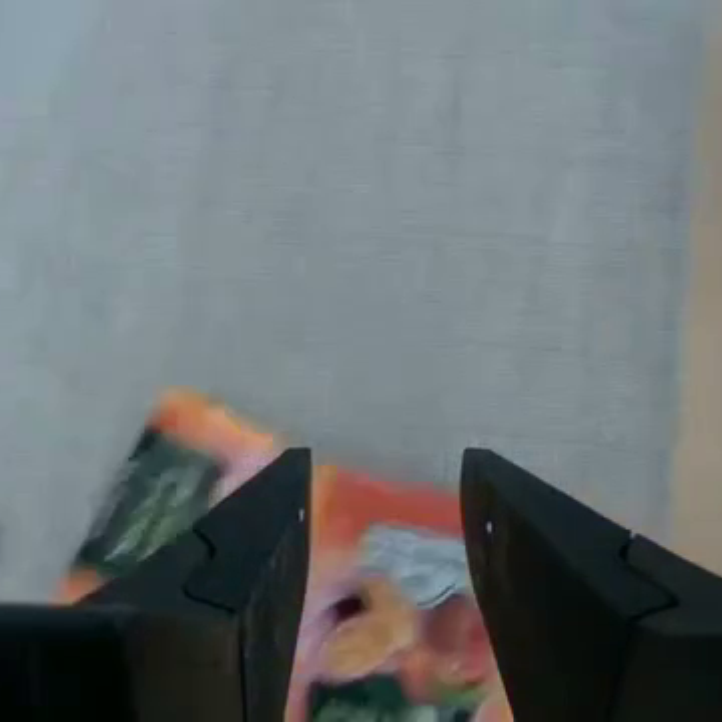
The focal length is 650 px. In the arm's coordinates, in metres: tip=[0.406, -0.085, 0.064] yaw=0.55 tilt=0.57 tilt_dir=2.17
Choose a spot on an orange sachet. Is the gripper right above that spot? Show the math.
Orange sachet: at (396, 582)
Going straight down, the gripper lands at: (354, 494)
Error right in the image ≈ 0.012 m
Error up in the image ≈ -0.025 m
Image right, in the arm's axes = (cos(yaw), sin(yaw)) = (cos(0.55), sin(0.55)) = (0.853, 0.523)
Image up, in the arm's axes = (-sin(yaw), cos(yaw)) = (-0.523, 0.853)
Move = error right * image right + error up * image up = 0.012 * (0.853, 0.523) + (-0.025) * (-0.523, 0.853) = (0.023, -0.015) m
New position = tip + move = (0.406, -0.085) + (0.023, -0.015) = (0.429, -0.100) m
Distance to move = sqrt(0.023^2 + (-0.015)^2) = 0.027 m
Lined up (within 0.02 m)? 0.027 >= 0.02, so no
